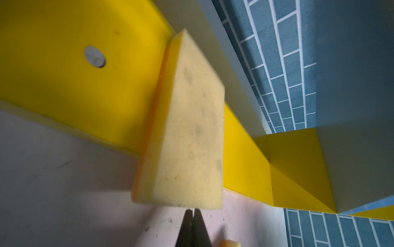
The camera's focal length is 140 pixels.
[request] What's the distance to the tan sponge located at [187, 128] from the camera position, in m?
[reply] 0.090 m
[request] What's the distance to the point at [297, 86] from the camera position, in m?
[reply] 0.447 m
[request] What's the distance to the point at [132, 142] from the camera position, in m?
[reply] 0.080 m
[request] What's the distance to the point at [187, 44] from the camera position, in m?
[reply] 0.104 m
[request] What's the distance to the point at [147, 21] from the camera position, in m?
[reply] 0.103 m
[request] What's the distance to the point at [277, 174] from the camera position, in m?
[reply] 0.396 m
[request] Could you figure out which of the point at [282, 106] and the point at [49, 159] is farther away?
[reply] The point at [282, 106]
